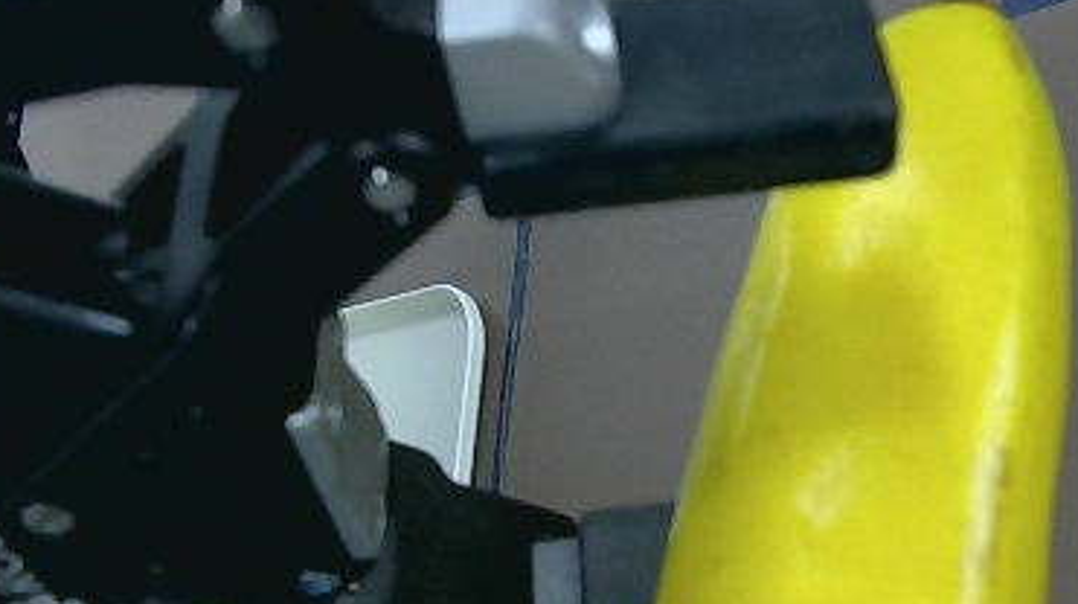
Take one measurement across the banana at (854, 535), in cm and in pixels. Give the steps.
Actual size ≈ 3.8 cm
Edges: (677, 517), (1047, 556)
Apparent size = sqrt((1047 - 677)^2 + (556 - 517)^2) = 372 px
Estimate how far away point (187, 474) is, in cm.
16.3
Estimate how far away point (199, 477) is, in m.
0.164
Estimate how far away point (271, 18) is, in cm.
11.1
